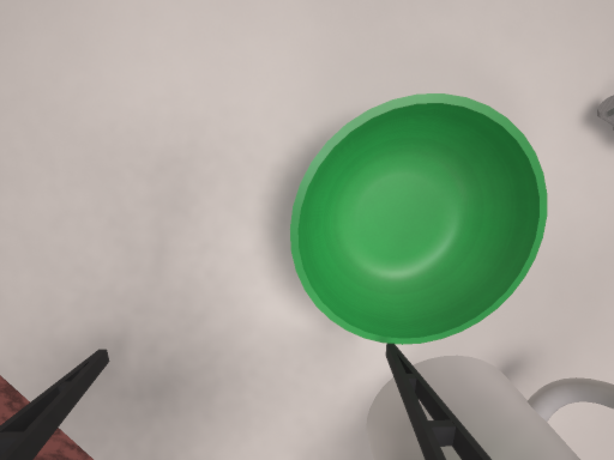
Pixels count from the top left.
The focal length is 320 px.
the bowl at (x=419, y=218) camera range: 14 cm
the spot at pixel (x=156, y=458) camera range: 18 cm
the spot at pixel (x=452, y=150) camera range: 13 cm
